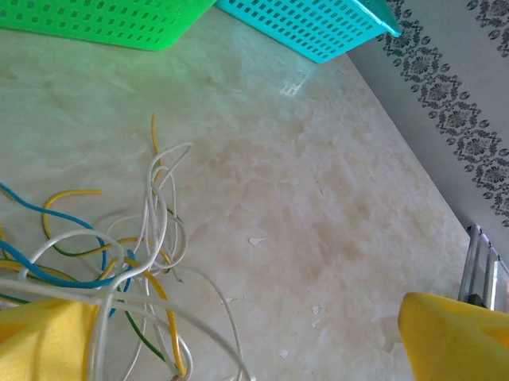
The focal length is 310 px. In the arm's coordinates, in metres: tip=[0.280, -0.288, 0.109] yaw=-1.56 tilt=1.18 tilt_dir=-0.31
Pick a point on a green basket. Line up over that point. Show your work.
Green basket: at (140, 24)
Where the gripper would land: (135, 347)
Offset right in the picture: about -0.055 m
Offset up in the picture: about 0.189 m
Picture right, in the arm's axes = (cos(yaw), sin(yaw)) = (cos(-1.56), sin(-1.56)) = (0.011, -1.000)
Picture up, in the arm's axes = (-sin(yaw), cos(yaw)) = (1.000, 0.011)
Move = offset right * picture right + offset up * picture up = -0.055 * (0.011, -1.000) + 0.189 * (1.000, 0.011) = (0.188, 0.057) m
New position = tip + move = (0.280, -0.288) + (0.188, 0.057) = (0.468, -0.231) m
Length of the move = sqrt(0.188^2 + 0.057^2) = 0.196 m
Lined up already (within 0.02 m)? 0.196 >= 0.02, so no
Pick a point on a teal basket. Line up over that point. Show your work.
Teal basket: at (320, 29)
Where the gripper would land: (135, 347)
Offset right in the picture: about 0.127 m
Offset up in the picture: about 0.358 m
Picture right, in the arm's axes = (cos(yaw), sin(yaw)) = (cos(-1.56), sin(-1.56)) = (0.011, -1.000)
Picture up, in the arm's axes = (-sin(yaw), cos(yaw)) = (1.000, 0.011)
Move = offset right * picture right + offset up * picture up = 0.127 * (0.011, -1.000) + 0.358 * (1.000, 0.011) = (0.359, -0.123) m
New position = tip + move = (0.280, -0.288) + (0.359, -0.123) = (0.639, -0.411) m
Length of the move = sqrt(0.359^2 + (-0.123)^2) = 0.379 m
Lined up already (within 0.02 m)? 0.379 >= 0.02, so no
